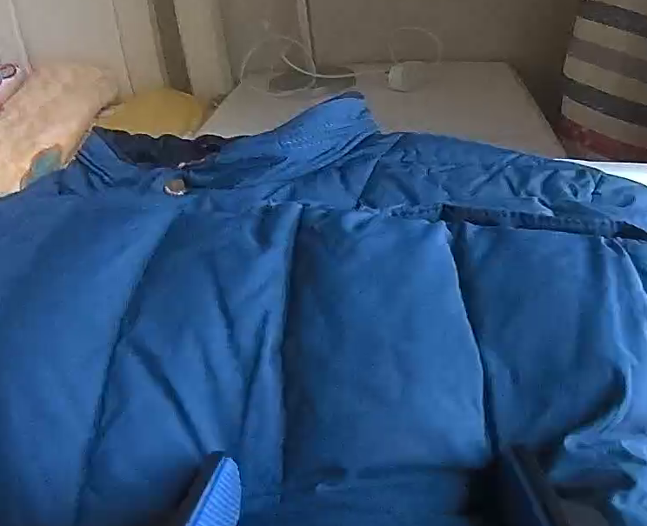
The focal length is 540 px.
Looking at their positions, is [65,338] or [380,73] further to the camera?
[380,73]

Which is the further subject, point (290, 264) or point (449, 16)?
point (449, 16)

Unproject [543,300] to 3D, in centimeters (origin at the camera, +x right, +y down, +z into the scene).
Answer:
(5.3, 0.8, 12.2)

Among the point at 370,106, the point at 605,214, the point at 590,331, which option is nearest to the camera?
the point at 590,331

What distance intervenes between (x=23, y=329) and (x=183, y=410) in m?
0.057

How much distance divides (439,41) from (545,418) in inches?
36.63

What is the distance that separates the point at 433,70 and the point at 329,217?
804 mm

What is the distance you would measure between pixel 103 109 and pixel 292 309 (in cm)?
93.8

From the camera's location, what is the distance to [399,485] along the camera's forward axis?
0.100 meters

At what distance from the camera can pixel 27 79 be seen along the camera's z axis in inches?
34.95

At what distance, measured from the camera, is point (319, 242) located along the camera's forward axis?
0.148 meters

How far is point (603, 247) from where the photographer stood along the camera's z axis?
0.134 metres

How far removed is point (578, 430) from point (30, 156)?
84.7cm

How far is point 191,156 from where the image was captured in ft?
1.004

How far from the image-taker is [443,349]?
0.117 meters

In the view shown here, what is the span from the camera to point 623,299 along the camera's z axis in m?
0.118

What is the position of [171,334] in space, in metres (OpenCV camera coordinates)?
(-0.037, 0.017, 0.127)

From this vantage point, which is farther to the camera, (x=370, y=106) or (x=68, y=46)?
(x=68, y=46)

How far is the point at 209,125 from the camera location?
0.802 metres

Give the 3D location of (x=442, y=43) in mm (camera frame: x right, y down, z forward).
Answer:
(207, -406, 910)

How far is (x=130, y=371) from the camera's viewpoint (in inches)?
4.76

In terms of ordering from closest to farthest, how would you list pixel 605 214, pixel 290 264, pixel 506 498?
pixel 506 498 < pixel 290 264 < pixel 605 214

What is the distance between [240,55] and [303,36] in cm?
13.0
